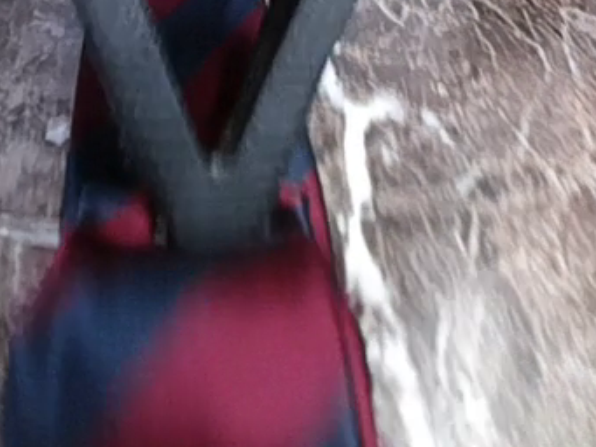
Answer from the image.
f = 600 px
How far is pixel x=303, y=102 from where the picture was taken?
4.0 inches
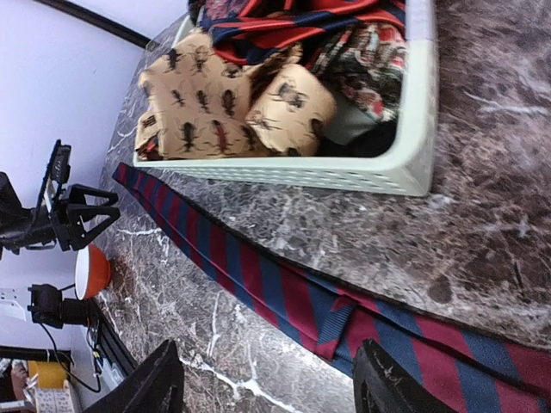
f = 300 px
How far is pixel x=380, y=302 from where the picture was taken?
6.8 inches
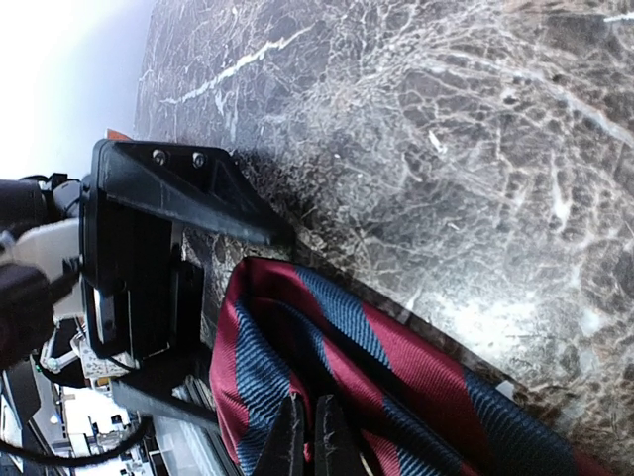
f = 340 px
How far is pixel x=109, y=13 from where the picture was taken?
17.6 inches
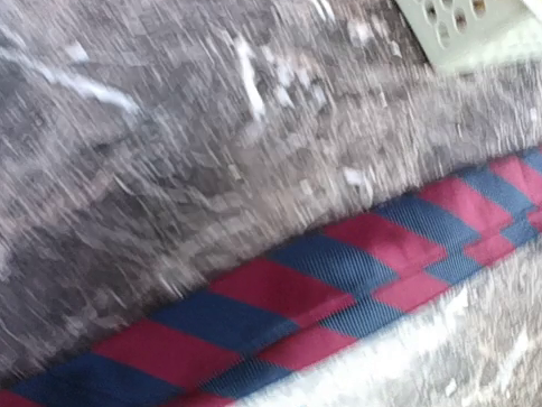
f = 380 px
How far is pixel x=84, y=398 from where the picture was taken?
5.0 inches
